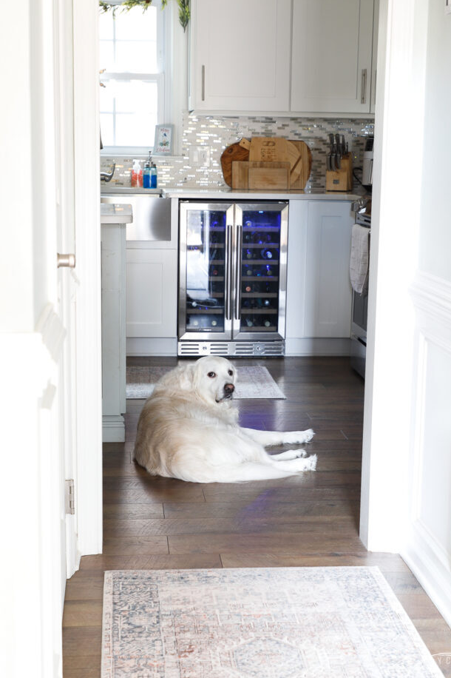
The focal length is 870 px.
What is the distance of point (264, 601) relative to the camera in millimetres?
2517

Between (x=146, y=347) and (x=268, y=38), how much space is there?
7.35ft

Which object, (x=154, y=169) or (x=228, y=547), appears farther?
(x=154, y=169)

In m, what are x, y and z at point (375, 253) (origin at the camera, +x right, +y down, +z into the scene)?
(0.48, -0.28, 2.83)

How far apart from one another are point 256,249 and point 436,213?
10.8 feet

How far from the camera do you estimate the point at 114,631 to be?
7.66 feet

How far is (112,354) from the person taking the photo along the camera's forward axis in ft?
13.0

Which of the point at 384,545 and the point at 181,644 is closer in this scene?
the point at 181,644

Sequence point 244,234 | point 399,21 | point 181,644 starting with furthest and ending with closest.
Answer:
point 244,234 → point 399,21 → point 181,644

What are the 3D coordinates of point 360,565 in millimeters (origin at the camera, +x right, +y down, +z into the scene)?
(433, 727, 2782)

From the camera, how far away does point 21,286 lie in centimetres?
138

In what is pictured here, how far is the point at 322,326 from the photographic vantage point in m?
5.95

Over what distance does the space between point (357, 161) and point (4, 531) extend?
5444mm

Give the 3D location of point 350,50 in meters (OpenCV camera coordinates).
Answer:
(0.85, -1.96, 5.99)

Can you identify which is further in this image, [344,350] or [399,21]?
[344,350]

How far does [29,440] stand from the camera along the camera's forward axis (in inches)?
55.8

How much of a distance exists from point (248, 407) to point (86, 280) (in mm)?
2050

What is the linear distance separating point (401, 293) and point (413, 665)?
3.80ft

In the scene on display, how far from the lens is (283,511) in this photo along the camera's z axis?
3233 millimetres

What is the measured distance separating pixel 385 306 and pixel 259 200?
9.98 feet

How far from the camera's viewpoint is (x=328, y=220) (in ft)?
19.0

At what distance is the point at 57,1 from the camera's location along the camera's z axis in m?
2.16

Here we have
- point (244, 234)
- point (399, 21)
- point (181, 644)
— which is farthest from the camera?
point (244, 234)
